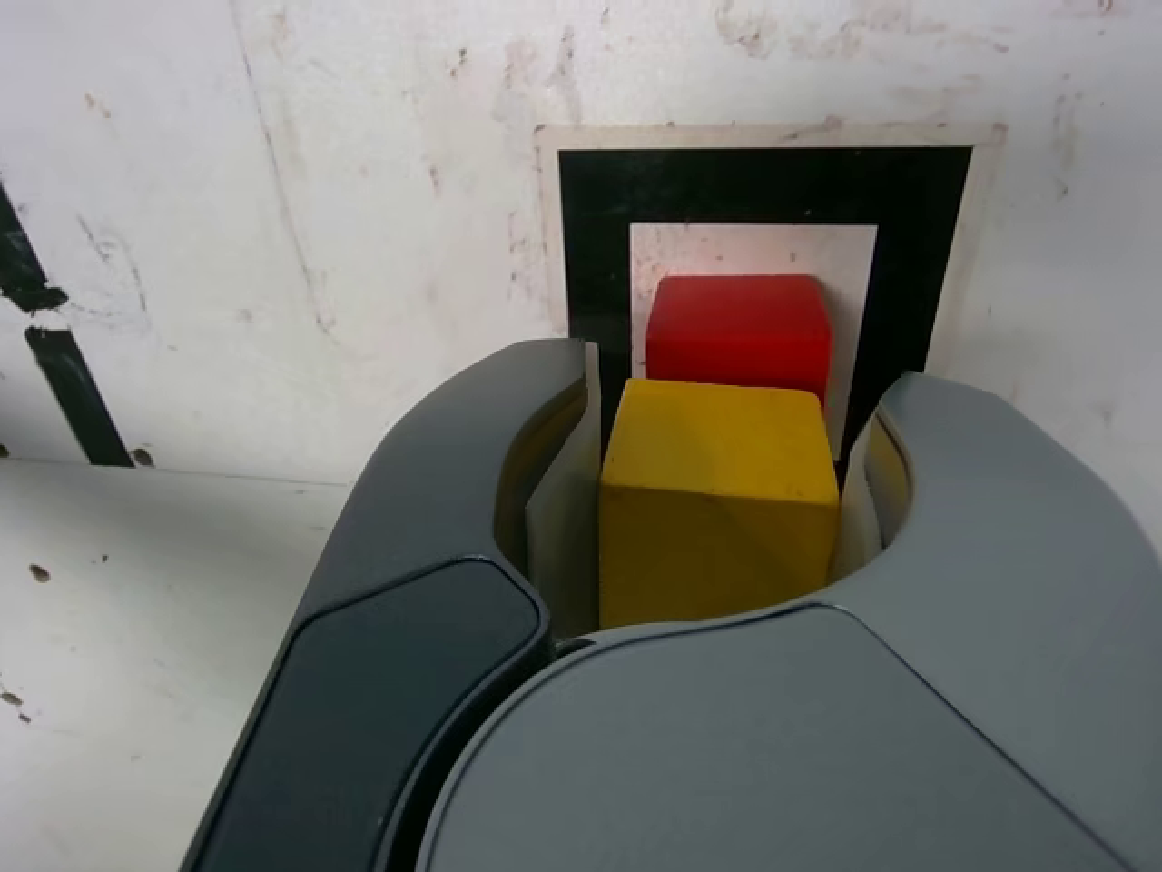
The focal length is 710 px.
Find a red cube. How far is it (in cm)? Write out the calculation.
Location: (738, 333)
Edges: (652, 311), (830, 346)
Size in pixels = sqrt((830 - 652)^2 + (346 - 311)^2) = 181 px
Real size ≈ 4.1 cm
Depth = focal length * real size / size in pixels = 710 * 4.1 / 181 = 16.1 cm
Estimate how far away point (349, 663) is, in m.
0.07
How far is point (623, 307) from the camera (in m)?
0.20
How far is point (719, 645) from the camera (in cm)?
6.2
